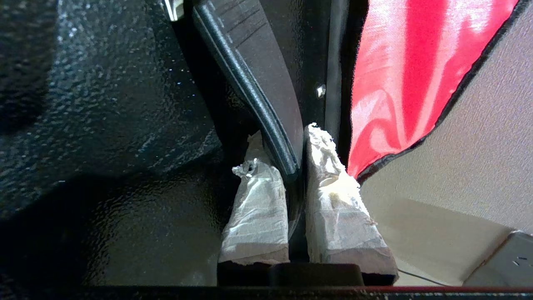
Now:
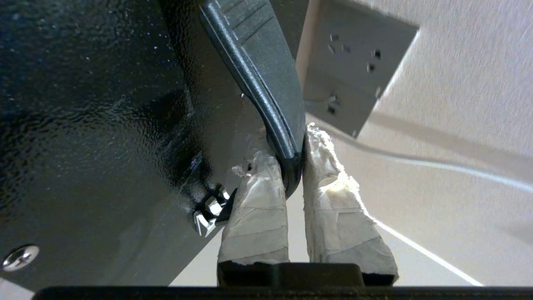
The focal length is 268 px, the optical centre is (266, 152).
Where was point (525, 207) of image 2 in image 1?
out of view
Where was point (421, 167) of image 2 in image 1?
out of view
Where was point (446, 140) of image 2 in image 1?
out of view
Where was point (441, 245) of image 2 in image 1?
out of view
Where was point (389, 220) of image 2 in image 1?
out of view
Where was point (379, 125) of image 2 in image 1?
out of view
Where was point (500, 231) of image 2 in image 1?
out of view
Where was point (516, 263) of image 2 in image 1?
out of view
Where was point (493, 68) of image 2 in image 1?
out of view
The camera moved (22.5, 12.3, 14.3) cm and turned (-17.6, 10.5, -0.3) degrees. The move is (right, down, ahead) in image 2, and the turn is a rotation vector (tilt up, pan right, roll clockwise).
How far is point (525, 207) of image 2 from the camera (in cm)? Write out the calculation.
In image 1: out of view, so can't triangulate
Depth by eye ≈ 30.0 cm
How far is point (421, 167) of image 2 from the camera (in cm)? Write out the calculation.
In image 1: out of view, so can't triangulate
Depth by eye ≈ 33.9 cm
